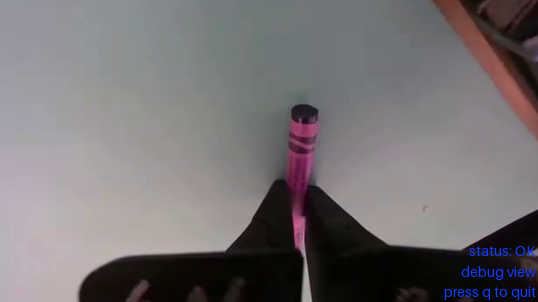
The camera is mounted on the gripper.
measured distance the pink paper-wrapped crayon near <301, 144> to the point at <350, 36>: 3.4 cm
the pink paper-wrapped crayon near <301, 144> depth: 8.8 cm
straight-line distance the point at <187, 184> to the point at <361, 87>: 6.4 cm
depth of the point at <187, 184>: 9.8 cm
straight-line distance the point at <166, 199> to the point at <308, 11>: 7.7 cm
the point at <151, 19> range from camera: 6.8 cm
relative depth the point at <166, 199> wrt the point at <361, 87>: 2.4 cm
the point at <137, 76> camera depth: 7.6 cm
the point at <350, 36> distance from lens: 7.0 cm
